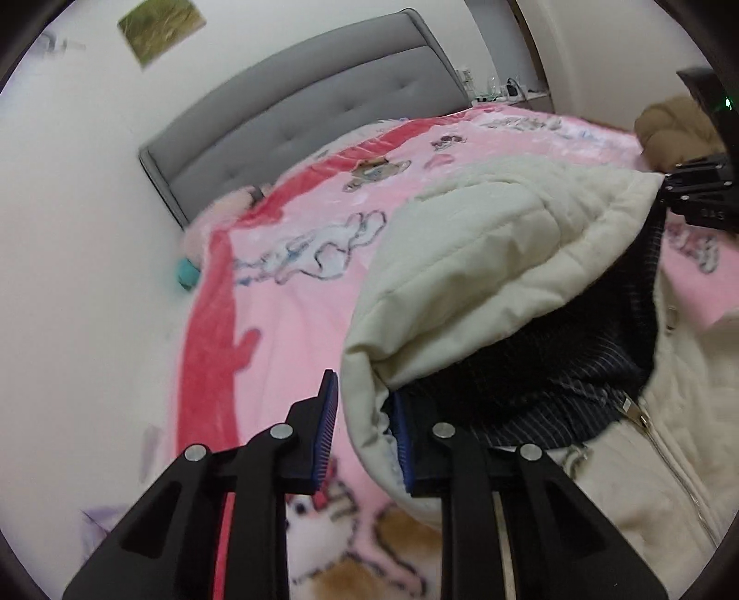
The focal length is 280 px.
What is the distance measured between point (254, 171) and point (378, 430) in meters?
1.254

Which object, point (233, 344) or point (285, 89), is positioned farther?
point (285, 89)

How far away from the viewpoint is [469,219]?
0.092 metres

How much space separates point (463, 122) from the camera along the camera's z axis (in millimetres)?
777

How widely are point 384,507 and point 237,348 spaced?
0.324 metres

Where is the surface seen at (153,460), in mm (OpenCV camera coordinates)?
(-409, 285, 374)

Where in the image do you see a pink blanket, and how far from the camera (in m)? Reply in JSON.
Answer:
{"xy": [296, 314], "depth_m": 0.397}

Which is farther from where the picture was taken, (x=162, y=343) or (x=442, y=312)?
(x=162, y=343)

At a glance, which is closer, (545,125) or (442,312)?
(442,312)

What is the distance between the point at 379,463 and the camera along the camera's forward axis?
0.247 feet

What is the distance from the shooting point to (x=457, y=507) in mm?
47

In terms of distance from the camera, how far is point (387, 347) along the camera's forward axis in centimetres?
8.8

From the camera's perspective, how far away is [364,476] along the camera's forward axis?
7.95 inches

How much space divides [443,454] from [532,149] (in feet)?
2.078

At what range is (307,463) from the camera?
6.5 centimetres

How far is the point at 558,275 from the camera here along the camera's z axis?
0.277ft

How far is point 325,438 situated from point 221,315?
509 mm

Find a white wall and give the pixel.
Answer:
(83,231)

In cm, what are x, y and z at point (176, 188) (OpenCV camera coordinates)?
(-88.6, -57.3, 101.5)

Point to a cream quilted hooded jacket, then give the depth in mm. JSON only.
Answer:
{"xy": [499, 240], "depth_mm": 86}
